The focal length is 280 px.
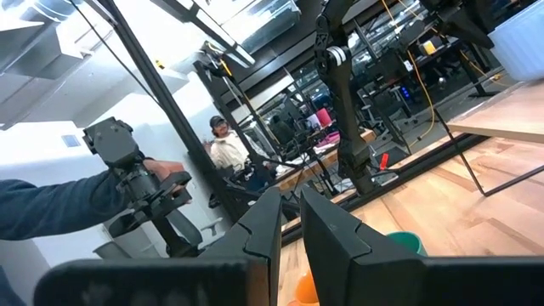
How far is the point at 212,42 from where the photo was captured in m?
3.226

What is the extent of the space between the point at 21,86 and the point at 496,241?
3.966m

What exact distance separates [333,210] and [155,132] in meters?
4.612

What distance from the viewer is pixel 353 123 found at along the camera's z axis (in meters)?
0.695

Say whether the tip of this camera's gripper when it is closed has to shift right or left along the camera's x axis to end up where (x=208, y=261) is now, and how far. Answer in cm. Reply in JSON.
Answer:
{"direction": "left", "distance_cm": 1.9}

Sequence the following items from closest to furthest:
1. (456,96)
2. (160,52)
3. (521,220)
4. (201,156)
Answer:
(521,220) → (201,156) → (160,52) → (456,96)

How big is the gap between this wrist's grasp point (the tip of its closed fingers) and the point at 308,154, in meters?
1.933

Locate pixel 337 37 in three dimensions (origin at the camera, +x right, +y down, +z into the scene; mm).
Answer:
(151, -256, 622)

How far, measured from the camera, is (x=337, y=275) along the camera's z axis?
7.1 cm

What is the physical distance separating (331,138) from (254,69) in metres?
3.380

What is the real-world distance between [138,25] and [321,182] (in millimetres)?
2793

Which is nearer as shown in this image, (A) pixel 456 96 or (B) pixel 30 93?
(B) pixel 30 93

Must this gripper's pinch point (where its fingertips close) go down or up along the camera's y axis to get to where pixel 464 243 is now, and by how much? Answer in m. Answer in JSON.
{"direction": "down", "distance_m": 0.118}

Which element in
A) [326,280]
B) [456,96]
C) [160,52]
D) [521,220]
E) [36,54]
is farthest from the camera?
[456,96]

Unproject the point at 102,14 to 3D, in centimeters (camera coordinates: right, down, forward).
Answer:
(-49.0, -40.1, 79.8)

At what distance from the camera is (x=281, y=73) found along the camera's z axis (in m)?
5.043

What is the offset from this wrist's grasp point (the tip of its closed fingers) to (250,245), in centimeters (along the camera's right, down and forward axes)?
(-1.5, 0.3, -4.6)

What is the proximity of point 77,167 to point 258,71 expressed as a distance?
3.249 metres

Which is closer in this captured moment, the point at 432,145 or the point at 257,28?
the point at 432,145

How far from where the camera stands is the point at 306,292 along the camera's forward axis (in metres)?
0.364

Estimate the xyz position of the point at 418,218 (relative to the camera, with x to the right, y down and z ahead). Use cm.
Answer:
(29.0, 13.0, 54.0)

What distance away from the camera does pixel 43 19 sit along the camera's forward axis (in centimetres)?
207.2

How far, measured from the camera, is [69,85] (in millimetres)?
3375

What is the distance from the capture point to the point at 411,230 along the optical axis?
51.4 centimetres

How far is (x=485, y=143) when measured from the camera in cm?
66.2

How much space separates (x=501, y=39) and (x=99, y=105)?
4814 mm

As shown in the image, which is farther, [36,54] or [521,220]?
[36,54]
